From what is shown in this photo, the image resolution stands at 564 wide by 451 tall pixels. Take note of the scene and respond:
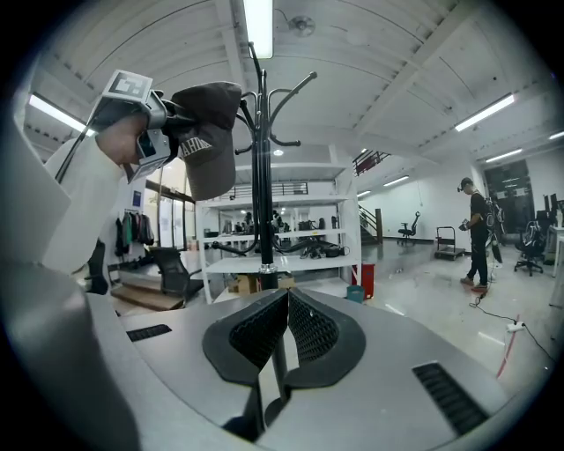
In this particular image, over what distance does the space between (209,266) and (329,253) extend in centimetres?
157.3

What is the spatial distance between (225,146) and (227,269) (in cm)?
146.3

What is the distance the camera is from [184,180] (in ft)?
16.06

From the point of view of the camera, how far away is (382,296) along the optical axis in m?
1.57

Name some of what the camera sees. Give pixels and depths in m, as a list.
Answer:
- cap (207, 133): 0.211 m

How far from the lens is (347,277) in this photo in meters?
1.85

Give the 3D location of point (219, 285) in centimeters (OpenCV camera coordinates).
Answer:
(-106.1, 90.9, 179.2)

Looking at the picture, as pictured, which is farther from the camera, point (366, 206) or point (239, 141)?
point (366, 206)

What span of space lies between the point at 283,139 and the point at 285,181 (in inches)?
30.14

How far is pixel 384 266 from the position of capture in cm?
261.6

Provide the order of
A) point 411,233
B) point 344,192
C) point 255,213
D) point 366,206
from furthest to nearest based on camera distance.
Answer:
point 366,206 > point 411,233 > point 344,192 > point 255,213

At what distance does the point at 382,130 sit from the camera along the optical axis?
1925 mm

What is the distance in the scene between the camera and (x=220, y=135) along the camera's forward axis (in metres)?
0.23

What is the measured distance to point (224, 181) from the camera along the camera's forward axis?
0.27 meters

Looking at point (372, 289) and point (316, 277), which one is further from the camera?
point (316, 277)

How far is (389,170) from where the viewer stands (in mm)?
3277

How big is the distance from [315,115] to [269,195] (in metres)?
2.25

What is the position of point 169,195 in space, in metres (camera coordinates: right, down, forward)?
(-4.650, -1.185, 4.059)
